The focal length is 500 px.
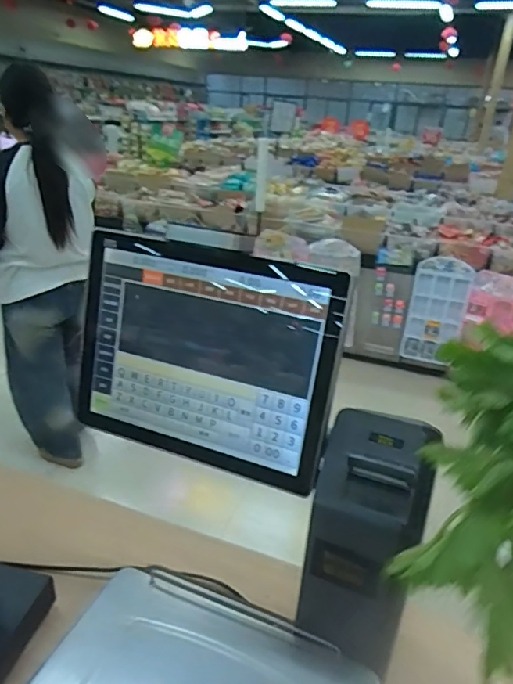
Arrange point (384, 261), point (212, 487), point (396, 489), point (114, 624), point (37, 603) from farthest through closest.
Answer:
point (384, 261)
point (212, 487)
point (37, 603)
point (114, 624)
point (396, 489)

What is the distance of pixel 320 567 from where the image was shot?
0.589 meters

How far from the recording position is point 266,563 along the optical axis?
2.748 ft

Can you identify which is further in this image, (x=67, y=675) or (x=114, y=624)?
(x=114, y=624)

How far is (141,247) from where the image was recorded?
0.642 meters

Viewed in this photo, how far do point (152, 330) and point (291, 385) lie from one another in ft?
0.658

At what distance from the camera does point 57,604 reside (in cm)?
74.7

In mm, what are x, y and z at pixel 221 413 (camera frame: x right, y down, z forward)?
(-44, 90, 629)

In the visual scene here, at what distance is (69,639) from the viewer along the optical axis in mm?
600

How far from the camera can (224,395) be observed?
0.624 meters

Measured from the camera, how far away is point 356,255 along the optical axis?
9.461 feet

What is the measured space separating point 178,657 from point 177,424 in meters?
0.277

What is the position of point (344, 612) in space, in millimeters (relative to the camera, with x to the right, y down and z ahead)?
(123, 378, 698)

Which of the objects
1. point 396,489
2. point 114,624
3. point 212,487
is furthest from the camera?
point 212,487

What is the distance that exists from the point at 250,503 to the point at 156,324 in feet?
4.758

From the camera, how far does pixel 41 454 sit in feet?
7.042

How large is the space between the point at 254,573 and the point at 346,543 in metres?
0.330

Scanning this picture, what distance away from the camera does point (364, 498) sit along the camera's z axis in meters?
0.559

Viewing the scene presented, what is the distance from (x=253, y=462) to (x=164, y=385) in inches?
6.01

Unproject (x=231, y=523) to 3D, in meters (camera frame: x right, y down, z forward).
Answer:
(-0.098, 0.717, 1.977)

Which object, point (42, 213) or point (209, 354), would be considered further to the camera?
point (42, 213)

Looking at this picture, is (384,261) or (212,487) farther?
(384,261)

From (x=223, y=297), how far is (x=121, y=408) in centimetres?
21.7
